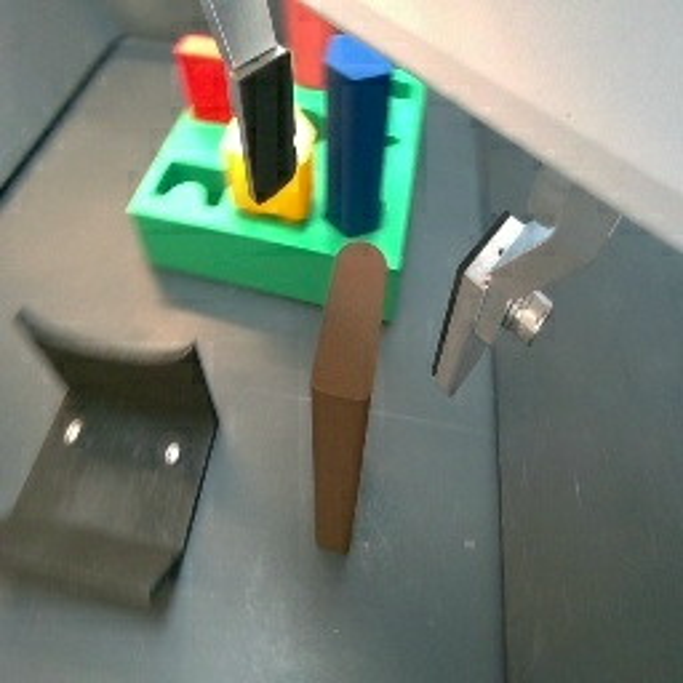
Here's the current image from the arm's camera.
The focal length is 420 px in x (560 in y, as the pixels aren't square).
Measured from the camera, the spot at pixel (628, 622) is 20.6 centimeters away.
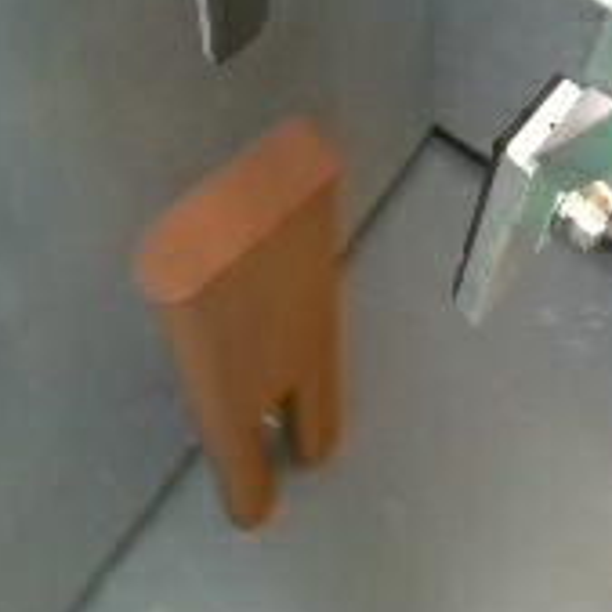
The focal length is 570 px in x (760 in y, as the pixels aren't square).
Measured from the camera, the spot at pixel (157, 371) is 27.5 centimeters away.
